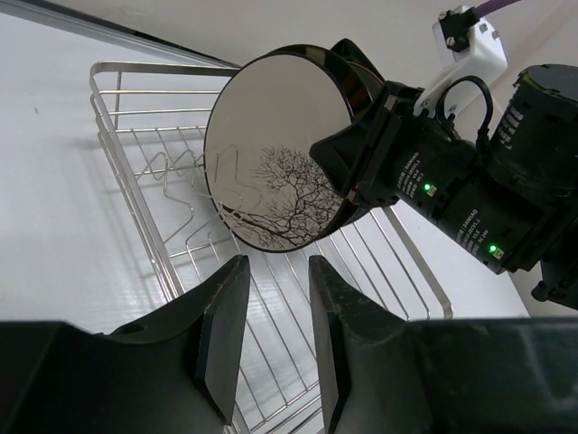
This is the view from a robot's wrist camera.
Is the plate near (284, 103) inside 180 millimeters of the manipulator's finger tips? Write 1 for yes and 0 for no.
0
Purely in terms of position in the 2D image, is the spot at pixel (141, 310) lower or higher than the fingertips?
lower
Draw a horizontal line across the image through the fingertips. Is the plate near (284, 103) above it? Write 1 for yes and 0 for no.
1
